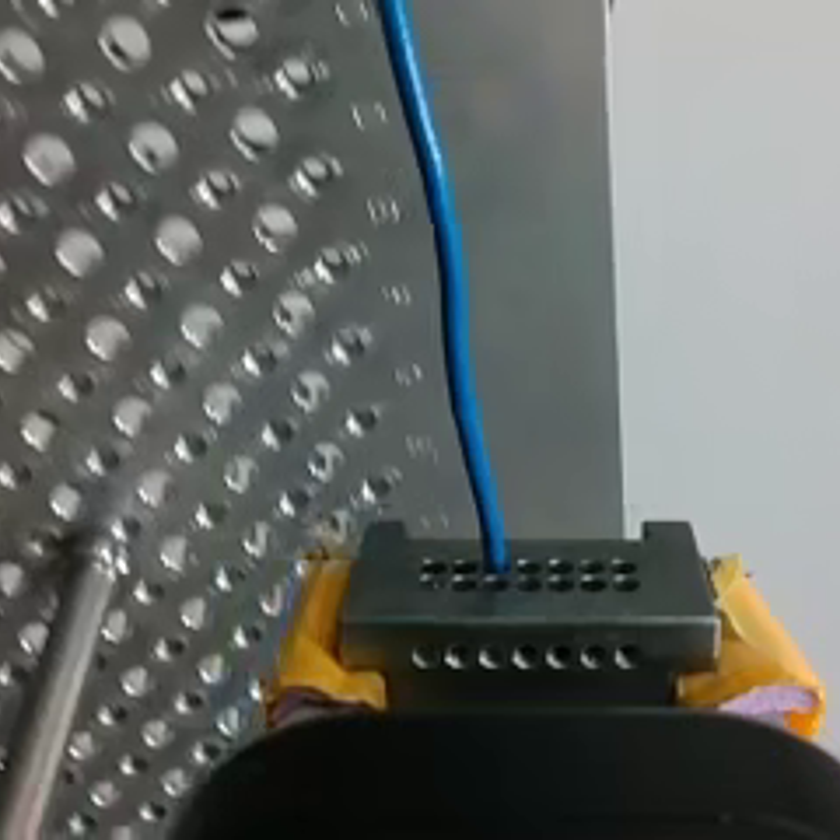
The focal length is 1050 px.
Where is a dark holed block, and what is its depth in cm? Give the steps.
Position in the image: (572, 631)
Edges: (344, 614), (715, 614)
Apparent span = 715 - 344 = 371 px
Actual span ≈ 4.0 cm
Depth = focal length × actual span / apparent span = 1050 × 4.0 / 371 = 11.3 cm
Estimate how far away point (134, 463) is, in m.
0.25
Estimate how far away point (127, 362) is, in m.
0.23
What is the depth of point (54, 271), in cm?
22.0
